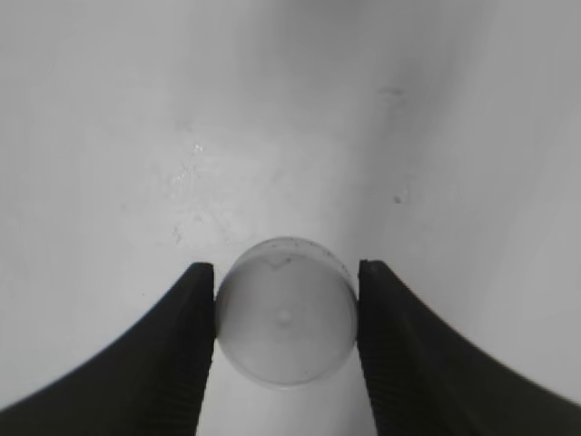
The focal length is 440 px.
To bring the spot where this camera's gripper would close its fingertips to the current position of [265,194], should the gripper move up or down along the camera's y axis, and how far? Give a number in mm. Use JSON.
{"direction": "up", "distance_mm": 30}

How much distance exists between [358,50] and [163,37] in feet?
0.336

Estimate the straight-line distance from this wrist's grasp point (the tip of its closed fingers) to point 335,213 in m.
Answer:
0.147

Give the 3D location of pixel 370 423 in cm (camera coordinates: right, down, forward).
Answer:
(5.4, 15.2, 30.8)

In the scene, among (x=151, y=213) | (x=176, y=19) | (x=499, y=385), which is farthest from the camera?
(x=151, y=213)

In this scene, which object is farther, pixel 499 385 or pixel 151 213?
pixel 151 213

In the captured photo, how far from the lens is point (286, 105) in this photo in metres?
0.246

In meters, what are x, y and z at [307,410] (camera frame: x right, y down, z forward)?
(0.010, 0.141, 0.304)

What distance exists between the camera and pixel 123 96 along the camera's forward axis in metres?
0.242

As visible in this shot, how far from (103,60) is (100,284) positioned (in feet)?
0.431

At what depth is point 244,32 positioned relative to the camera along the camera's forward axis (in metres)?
0.235

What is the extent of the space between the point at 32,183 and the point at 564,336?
341 mm

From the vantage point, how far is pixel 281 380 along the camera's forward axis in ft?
0.396

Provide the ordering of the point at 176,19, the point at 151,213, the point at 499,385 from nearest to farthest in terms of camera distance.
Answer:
the point at 499,385 → the point at 176,19 → the point at 151,213

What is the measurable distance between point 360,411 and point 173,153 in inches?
8.33

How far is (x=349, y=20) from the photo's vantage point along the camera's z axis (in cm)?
23.4

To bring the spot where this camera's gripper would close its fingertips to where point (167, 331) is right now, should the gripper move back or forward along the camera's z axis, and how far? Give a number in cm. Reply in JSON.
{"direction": "back", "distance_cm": 3.8}

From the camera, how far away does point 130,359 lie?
0.075 meters

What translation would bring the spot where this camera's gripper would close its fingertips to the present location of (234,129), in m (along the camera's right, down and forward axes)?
(-0.031, -0.066, 0.127)

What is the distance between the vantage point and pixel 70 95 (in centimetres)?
24.1

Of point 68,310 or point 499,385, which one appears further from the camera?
point 68,310

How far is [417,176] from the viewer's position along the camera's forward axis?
259mm

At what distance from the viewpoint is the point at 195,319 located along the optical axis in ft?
0.313

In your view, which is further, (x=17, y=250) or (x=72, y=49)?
(x=17, y=250)

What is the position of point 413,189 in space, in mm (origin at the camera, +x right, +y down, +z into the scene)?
(71, -7, 261)

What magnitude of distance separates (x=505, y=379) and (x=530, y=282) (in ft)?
0.796

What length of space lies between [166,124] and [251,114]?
47mm
